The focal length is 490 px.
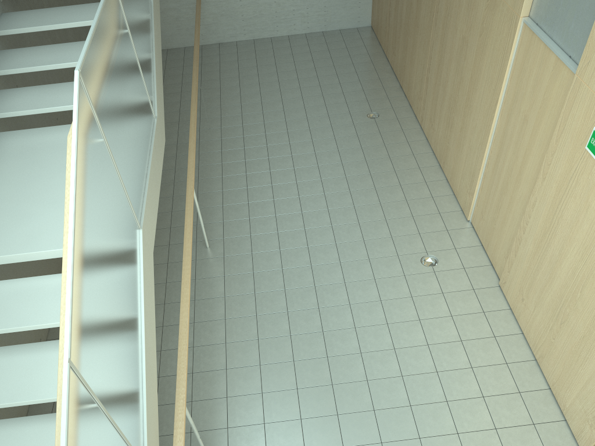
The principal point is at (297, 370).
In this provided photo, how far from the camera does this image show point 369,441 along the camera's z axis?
4.15m

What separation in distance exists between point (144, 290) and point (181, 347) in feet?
2.06

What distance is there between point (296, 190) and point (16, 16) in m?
3.33

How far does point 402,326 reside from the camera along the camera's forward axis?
16.0 feet

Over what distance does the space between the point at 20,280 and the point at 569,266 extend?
4077mm

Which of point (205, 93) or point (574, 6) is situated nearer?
point (574, 6)

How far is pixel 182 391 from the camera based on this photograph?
353 centimetres

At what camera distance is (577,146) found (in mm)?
3555

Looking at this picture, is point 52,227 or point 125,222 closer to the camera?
point 125,222

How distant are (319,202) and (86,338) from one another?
4.50 meters

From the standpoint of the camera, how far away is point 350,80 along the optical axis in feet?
26.2

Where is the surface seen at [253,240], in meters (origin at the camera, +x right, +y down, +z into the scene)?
(-0.51, -1.52, 5.78)

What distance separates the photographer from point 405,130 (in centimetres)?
700

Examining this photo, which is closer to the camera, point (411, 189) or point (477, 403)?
point (477, 403)

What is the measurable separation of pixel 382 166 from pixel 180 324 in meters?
4.05

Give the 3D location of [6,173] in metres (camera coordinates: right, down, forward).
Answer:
(-2.38, -1.62, 4.04)

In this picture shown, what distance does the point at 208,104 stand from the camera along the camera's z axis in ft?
25.7

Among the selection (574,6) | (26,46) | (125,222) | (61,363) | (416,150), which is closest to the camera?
(61,363)

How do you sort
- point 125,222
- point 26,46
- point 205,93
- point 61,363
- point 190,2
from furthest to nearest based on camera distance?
point 190,2, point 205,93, point 26,46, point 125,222, point 61,363

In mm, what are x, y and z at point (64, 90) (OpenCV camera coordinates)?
(-2146, -2588, 4553)

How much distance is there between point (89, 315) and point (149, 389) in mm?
853

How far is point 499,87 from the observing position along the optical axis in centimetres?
459

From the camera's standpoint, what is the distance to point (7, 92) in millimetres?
4600
